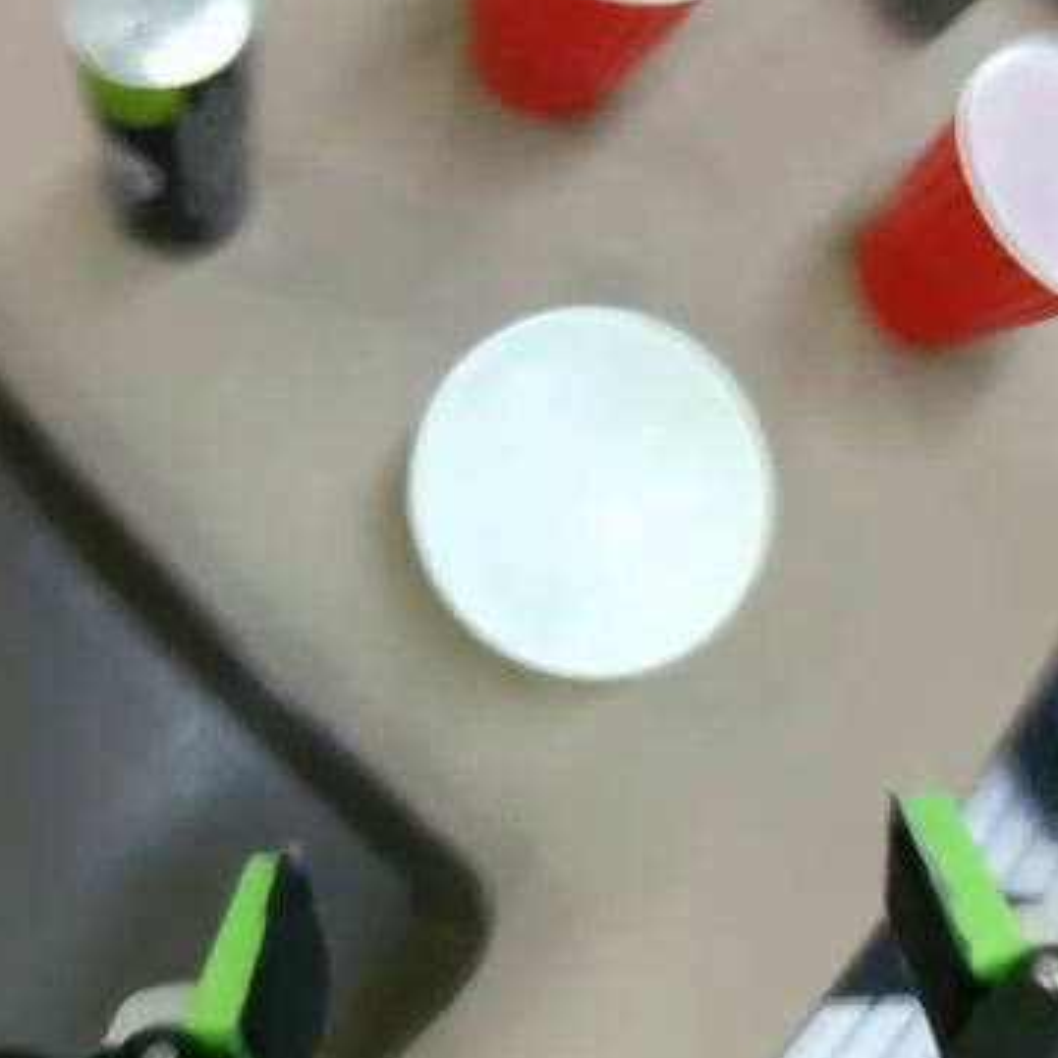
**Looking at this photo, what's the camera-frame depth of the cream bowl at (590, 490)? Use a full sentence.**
From where the picture was taken, the cream bowl at (590, 490) is about 35.6 cm away.

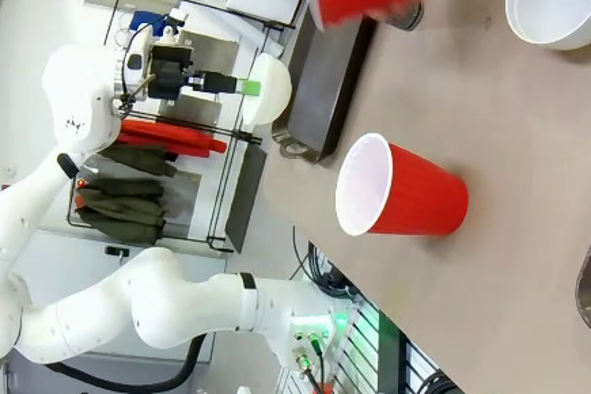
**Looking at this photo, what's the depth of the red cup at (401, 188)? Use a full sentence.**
From where the picture was taken, the red cup at (401, 188) is about 42.4 cm away.

